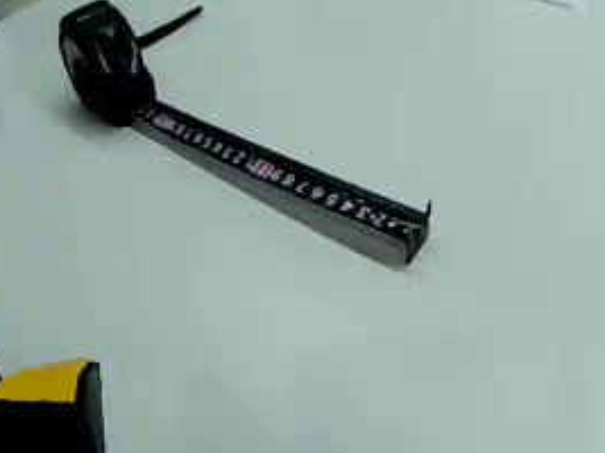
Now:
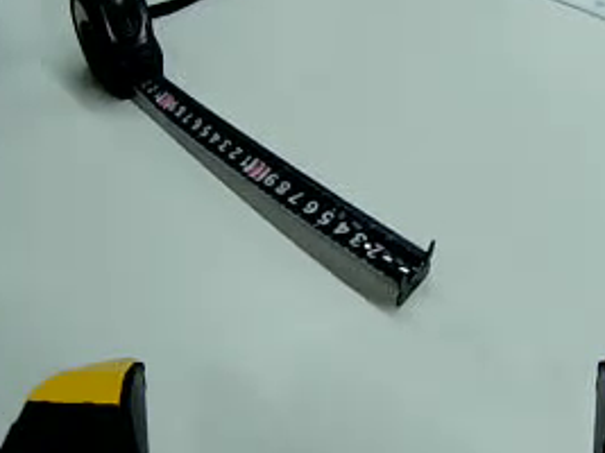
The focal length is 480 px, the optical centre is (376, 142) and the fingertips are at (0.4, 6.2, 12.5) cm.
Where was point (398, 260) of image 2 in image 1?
[402, 224]
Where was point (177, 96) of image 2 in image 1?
[175, 116]
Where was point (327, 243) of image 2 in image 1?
[336, 220]
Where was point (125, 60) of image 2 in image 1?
[122, 89]
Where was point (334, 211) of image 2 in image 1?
[338, 193]
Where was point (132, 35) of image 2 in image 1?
[125, 65]
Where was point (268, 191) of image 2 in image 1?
[276, 185]
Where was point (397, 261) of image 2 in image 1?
[401, 225]
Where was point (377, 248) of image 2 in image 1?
[381, 217]
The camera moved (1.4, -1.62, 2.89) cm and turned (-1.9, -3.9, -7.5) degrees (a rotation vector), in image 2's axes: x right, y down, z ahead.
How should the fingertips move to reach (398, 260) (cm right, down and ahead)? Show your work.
Match in image 1: (402, 224)
Lens distortion: small
Without the rotation = (402, 224) rotated by (1.9, 3.9, 7.5) degrees = (425, 213)
Shift in y = 213 − 260 = -47 px
Pixels from centre = 213 − 142 = 71 px
Depth = (focal length × move down − pixels from centre × move ahead) / shift = (480 × (-1.62) − 71 × 2.89) / (-47) = (-777.6 − 205.19) / (-47) = -982.79 / (-47) = 20.9 cm
Right of the camera = (x − centre x) × depth / focal length = (398 − 376) × 20.9 / 480 = 1.0 cm
Down from the camera = (y − centre y) × depth / focal length = (260 − 142) × 20.9 / 480 = 5.1 cm
Offset = (right, down, depth) − fingertips = (1.0, 5.1, 20.9) − (0.4, 6.2, 12.5) = (0.6, -1.1, 8.4) cm
Between the fingers? no
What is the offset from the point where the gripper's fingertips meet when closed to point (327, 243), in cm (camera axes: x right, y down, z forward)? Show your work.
Match in image 1: (336, 220)
Lens distortion: small
Without the rotation = (336, 220) rotated by (1.9, 3.9, 7.5) degrees = (360, 200)
Shift in y = 200 − 243 = -43 px
Pixels from centre = 200 − 142 = 58 px
Depth = (focal length × move down − pixels from centre × move ahead) / shift = (480 × (-1.62) − 58 × 2.89) / (-43) = (-777.6 − 167.62) / (-43) = -945.22 / (-43) = 22.0 cm
Right of the camera = (x − centre x) × depth / focal length = (327 − 376) × 22.0 / 480 = -2.2 cm
Down from the camera = (y − centre y) × depth / focal length = (243 − 142) × 22.0 / 480 = 4.6 cm
Offset = (right, down, depth) − fingertips = (-2.2, 4.6, 22.0) − (0.4, 6.2, 12.5) = (-2.6, -1.6, 9.5) cm
Between the fingers? no
